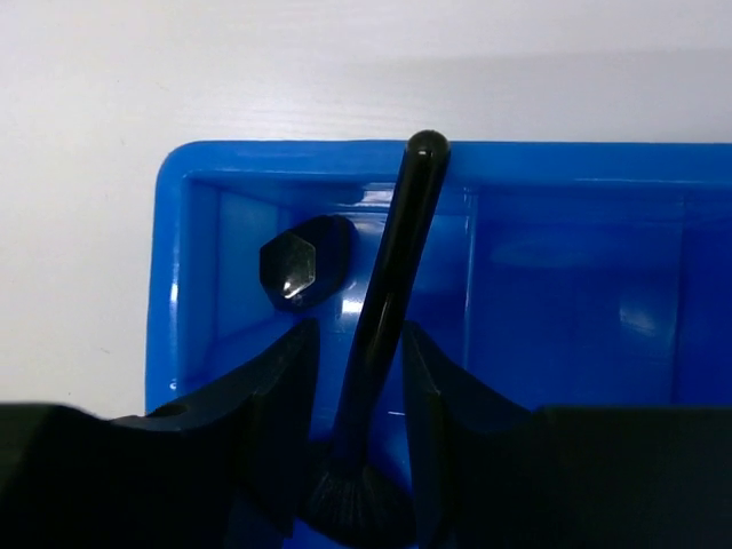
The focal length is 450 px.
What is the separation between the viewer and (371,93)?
0.200 meters

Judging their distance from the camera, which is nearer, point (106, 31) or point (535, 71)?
point (535, 71)

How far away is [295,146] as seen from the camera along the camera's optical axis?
122 millimetres

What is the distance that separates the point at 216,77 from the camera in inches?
8.43

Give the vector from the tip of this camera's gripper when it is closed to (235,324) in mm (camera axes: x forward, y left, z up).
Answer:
(6, 43, 1)

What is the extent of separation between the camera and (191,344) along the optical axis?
13.4cm

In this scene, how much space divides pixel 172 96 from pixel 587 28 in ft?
0.627

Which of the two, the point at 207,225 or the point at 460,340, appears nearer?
the point at 207,225

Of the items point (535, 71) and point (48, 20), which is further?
point (48, 20)

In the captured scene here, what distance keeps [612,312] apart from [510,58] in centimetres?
11.4

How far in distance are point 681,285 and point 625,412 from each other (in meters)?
0.172

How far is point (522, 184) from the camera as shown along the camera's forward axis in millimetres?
114

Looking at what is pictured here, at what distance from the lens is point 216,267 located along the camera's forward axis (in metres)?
0.144

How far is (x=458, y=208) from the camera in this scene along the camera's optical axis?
0.608 feet

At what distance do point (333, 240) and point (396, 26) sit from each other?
0.101 meters

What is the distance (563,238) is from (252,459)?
0.151m

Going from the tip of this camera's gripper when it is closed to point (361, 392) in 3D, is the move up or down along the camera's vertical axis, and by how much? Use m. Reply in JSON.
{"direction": "down", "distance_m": 0.020}

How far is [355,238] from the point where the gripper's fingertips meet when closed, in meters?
0.060

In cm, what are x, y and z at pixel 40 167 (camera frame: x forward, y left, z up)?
(23.4, 17.7, 5.5)

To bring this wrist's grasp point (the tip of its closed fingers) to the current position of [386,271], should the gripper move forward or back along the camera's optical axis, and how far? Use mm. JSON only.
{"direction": "back", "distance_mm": 28}

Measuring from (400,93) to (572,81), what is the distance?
72mm

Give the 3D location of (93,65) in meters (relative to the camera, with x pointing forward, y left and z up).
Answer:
(0.227, 0.145, 0.105)

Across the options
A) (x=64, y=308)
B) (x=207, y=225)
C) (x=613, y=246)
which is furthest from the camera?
(x=64, y=308)

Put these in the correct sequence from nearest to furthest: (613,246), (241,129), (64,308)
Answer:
(613,246)
(241,129)
(64,308)

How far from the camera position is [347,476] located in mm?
186

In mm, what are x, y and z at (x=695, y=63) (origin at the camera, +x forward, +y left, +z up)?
(175, -126, 82)

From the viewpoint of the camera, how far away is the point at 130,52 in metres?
0.223
